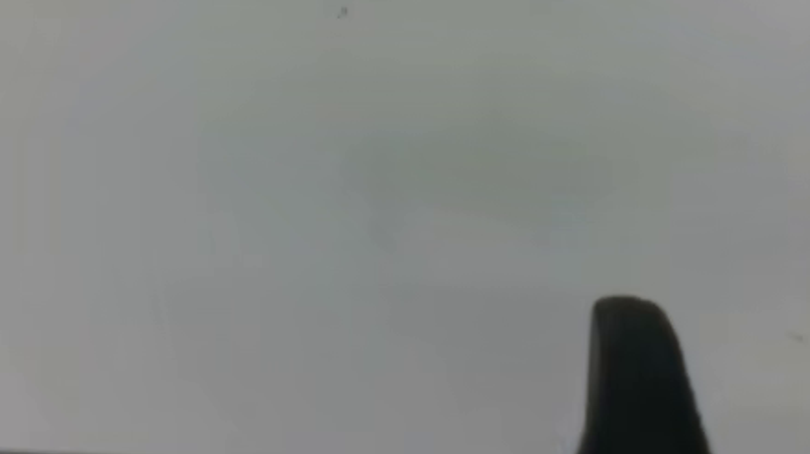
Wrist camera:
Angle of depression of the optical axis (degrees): 70
